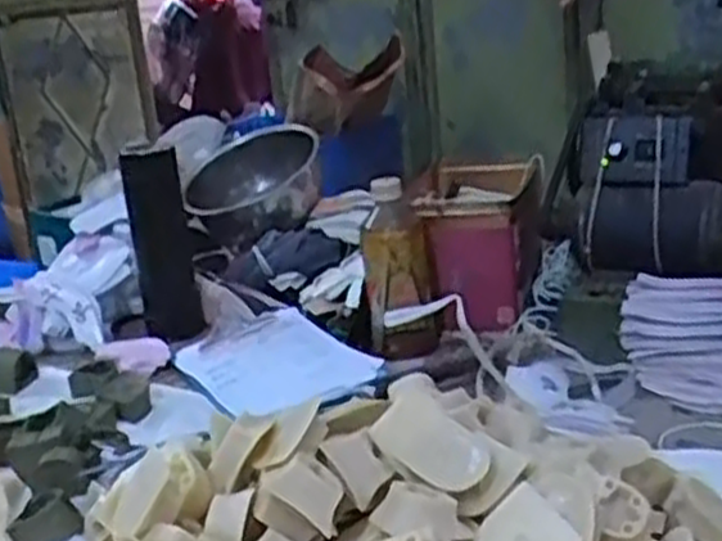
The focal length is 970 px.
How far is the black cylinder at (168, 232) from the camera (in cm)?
111.7
